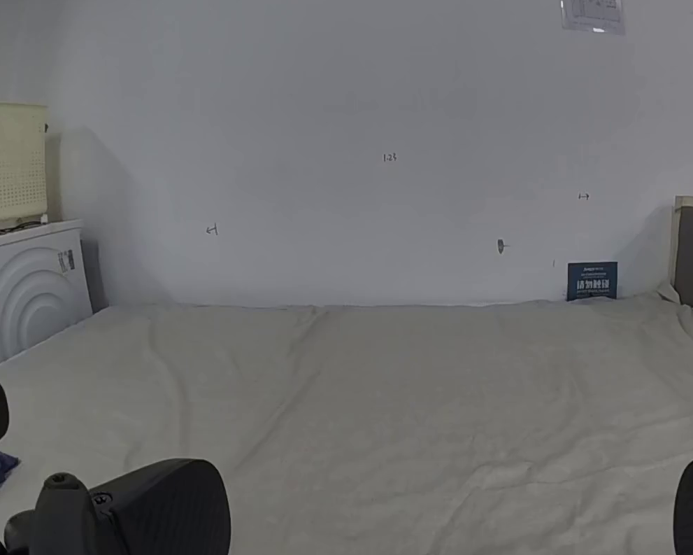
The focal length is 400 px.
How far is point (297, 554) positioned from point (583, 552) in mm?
301

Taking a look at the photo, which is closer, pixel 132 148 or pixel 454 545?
pixel 454 545

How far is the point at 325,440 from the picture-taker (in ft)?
1.86

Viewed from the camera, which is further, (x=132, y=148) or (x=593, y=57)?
(x=132, y=148)

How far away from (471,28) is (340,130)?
528 millimetres

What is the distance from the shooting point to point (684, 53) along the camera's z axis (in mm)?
845

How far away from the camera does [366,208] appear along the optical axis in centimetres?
123.7

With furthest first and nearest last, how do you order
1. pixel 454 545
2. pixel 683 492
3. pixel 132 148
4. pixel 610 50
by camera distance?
pixel 132 148
pixel 610 50
pixel 454 545
pixel 683 492

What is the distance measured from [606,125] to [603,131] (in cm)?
2.2

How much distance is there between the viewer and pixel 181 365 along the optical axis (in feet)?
2.81

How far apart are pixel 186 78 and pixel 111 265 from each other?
80.7 centimetres

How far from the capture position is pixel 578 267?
1.10 m

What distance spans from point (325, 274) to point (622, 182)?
101.8 cm

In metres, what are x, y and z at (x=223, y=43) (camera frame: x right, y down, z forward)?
(-0.485, -0.808, 1.240)

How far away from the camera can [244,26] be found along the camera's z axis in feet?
3.97

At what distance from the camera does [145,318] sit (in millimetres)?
1209

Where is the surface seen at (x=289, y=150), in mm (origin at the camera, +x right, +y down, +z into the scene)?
(-199, -405, 1261)

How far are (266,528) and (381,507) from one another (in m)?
0.14

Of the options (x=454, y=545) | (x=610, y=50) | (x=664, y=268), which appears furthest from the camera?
(x=664, y=268)

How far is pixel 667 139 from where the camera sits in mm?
936

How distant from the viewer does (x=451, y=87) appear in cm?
109.4

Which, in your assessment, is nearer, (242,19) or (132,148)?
(242,19)

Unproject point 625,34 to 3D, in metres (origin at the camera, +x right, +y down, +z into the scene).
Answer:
(0.850, -0.811, 0.899)
